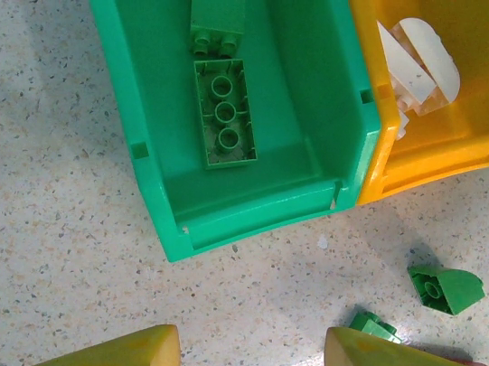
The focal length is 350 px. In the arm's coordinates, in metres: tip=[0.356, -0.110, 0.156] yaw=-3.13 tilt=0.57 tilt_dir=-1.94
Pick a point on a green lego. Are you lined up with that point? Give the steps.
Green lego: at (448, 291)
Spot straight below the gripper: (202, 278)
Error right in the picture: about 0.162 m
Error up in the picture: about -0.010 m
Picture right, in the arm's axes = (cos(yaw), sin(yaw)) = (cos(-3.13), sin(-3.13)) = (-1.000, -0.012)
Picture up, in the arm's axes = (-sin(yaw), cos(yaw)) = (0.012, -1.000)
Move = error right * picture right + error up * picture up = 0.162 * (-1.000, -0.012) + (-0.010) * (0.012, -1.000) = (-0.162, 0.008) m
New position = tip + move = (0.356, -0.110) + (-0.162, 0.008) = (0.194, -0.102) m
Length of the move = sqrt((-0.162)^2 + 0.008^2) = 0.162 m
Lined up (within 0.02 m)? 0.162 >= 0.02, so no
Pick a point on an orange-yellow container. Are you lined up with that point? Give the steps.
Orange-yellow container: at (488, 35)
Spot straight below the gripper: (202, 278)
Error right in the picture: about 0.179 m
Error up in the picture: about 0.158 m
Picture right, in the arm's axes = (cos(yaw), sin(yaw)) = (cos(-3.13), sin(-3.13)) = (-1.000, -0.012)
Picture up, in the arm's axes = (-sin(yaw), cos(yaw)) = (0.012, -1.000)
Move = error right * picture right + error up * picture up = 0.179 * (-1.000, -0.012) + 0.158 * (0.012, -1.000) = (-0.177, -0.160) m
New position = tip + move = (0.356, -0.110) + (-0.177, -0.160) = (0.179, -0.270) m
Length of the move = sqrt((-0.177)^2 + (-0.160)^2) = 0.239 m
Lined up (within 0.02 m)? 0.239 >= 0.02, so no
